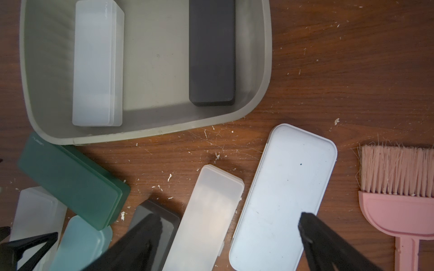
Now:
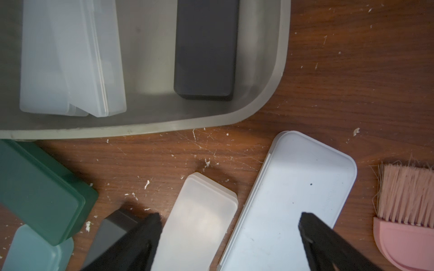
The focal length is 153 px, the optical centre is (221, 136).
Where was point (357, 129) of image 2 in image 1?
[337, 119]
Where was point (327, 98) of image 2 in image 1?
[311, 96]
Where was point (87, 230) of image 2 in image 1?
[122, 218]
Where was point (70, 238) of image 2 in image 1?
[109, 227]
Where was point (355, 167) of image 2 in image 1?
[336, 148]
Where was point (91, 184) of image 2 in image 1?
[124, 181]
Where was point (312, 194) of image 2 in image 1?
[303, 172]
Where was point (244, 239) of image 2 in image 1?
[251, 213]
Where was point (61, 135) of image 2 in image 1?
[111, 137]
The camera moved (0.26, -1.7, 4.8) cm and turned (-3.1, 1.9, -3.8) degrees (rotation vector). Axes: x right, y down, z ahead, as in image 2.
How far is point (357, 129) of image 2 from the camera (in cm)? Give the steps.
In image 1: (337, 119)
Lens distortion: small
Corrected for the turn = (337, 119) rotated by (3.1, -1.9, 3.8) degrees = (331, 119)
Shift in x = 331 - 357 = -26 px
Pixels from centre = 331 - 221 = 110 px
Depth = (focal length * move right - pixels from centre * move ahead) / shift = (153 * 0.26 - 110 * 4.8) / (-26) = (39.78 - 528) / (-26) = -488.22 / (-26) = 18.8 cm
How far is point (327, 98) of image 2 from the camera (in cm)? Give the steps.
In image 1: (311, 96)
Lens distortion: small
Corrected for the turn = (311, 96) rotated by (3.1, -1.9, 3.8) degrees = (308, 94)
Shift in x = 308 - 327 = -19 px
Pixels from centre = 308 - 221 = 87 px
Depth = (focal length * move right - pixels from centre * move ahead) / shift = (153 * 0.26 - 87 * 4.8) / (-19) = (39.78 - 417.6) / (-19) = -377.82 / (-19) = 19.9 cm
